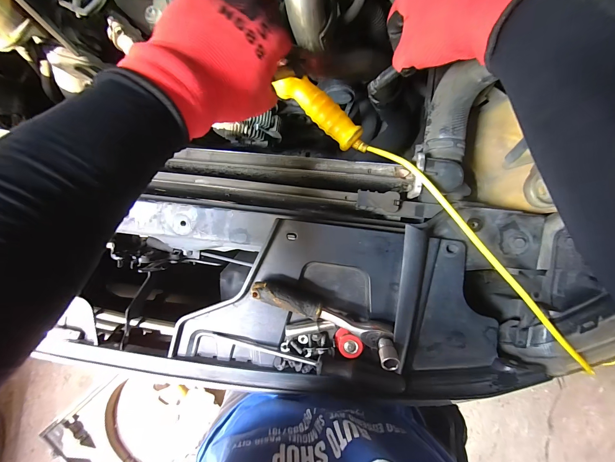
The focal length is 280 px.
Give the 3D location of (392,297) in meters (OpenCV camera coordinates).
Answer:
(0.103, 0.081, 0.342)

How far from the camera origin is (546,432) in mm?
1252

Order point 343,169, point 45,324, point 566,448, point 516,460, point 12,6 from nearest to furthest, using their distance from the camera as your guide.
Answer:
1. point 45,324
2. point 343,169
3. point 12,6
4. point 516,460
5. point 566,448

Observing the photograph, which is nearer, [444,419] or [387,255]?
[387,255]

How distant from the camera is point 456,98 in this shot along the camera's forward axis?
1.036 feet

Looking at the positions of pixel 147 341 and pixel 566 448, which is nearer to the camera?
pixel 147 341

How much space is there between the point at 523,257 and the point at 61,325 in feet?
2.027

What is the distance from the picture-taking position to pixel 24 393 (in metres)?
1.299

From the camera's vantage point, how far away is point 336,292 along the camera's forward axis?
1.178 ft

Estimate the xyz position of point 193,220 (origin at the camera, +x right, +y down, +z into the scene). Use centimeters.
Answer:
(-15.3, -1.4, 37.6)

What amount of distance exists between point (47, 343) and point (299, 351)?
0.341m

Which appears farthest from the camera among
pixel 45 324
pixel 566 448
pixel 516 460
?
pixel 566 448

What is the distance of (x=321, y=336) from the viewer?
0.360 metres

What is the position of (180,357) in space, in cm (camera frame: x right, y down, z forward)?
(-17.3, 17.3, 38.4)

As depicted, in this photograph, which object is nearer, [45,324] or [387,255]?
[45,324]

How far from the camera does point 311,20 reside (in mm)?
359

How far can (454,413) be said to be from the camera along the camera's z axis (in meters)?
0.445

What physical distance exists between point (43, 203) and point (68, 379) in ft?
5.545

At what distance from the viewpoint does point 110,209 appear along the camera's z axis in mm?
178

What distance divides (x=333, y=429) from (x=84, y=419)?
5.147 feet

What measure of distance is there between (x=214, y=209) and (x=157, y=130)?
18.7 centimetres

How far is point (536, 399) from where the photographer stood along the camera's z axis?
48.67 inches

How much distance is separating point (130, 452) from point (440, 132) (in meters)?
1.799
